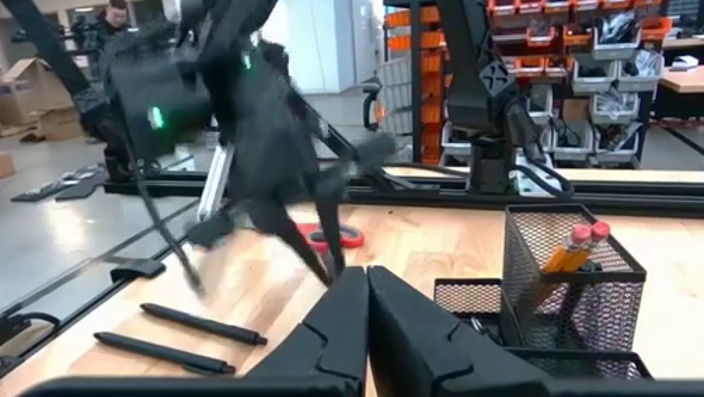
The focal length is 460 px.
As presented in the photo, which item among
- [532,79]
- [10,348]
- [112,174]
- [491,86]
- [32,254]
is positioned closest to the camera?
[10,348]

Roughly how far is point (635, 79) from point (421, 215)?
5.202 feet

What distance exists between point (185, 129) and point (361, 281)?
0.287 metres

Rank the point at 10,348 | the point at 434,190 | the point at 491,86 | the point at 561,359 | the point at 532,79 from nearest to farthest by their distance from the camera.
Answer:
1. the point at 561,359
2. the point at 10,348
3. the point at 491,86
4. the point at 434,190
5. the point at 532,79

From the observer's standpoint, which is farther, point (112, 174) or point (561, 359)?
point (112, 174)

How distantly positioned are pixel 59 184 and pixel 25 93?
1.442 m

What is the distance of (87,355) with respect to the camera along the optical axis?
35.8 centimetres

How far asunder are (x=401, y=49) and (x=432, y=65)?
23.7cm

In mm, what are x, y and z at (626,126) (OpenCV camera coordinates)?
(1072, -280, 1863)

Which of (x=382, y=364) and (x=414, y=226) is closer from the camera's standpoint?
(x=382, y=364)

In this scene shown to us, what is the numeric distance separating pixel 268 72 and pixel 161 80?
81 mm

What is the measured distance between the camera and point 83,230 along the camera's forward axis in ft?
8.979

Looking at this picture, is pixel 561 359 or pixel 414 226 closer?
pixel 561 359

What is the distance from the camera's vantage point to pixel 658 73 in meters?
1.749

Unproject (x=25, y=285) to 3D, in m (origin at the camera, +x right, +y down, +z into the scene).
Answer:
(-1.608, 0.428, 2.106)

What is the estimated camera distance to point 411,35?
2348 millimetres

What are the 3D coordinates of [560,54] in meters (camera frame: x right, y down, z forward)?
(0.833, -0.581, 1.897)

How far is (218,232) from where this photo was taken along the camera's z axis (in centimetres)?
35.1

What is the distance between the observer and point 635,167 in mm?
1879

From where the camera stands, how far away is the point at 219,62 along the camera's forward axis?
34.2 centimetres

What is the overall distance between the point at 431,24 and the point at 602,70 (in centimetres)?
82.7

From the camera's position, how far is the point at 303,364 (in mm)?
60

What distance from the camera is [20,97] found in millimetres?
4116
